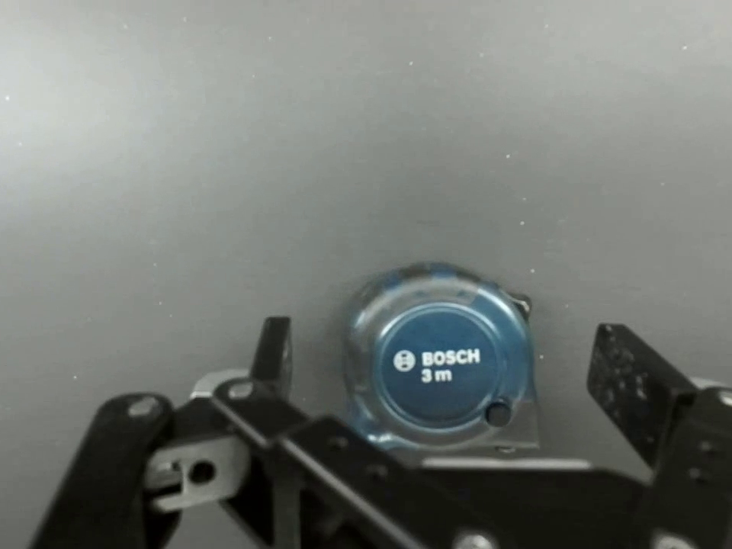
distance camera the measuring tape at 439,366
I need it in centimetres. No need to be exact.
18 cm
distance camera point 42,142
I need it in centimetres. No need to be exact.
20 cm
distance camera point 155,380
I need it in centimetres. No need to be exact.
21 cm
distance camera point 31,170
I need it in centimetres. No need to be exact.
20 cm
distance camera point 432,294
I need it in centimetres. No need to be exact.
17 cm
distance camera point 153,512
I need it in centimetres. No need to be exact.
10 cm
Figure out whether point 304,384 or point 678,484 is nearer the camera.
point 678,484
